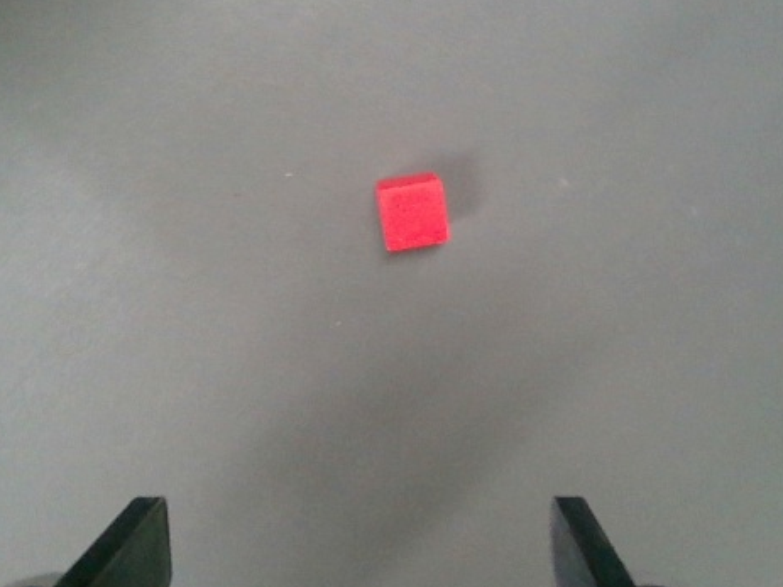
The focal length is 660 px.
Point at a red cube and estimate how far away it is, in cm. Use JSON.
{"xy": [413, 215], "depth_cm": 37.6}
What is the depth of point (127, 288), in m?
0.400
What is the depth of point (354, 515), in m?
0.456
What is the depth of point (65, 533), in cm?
44.5
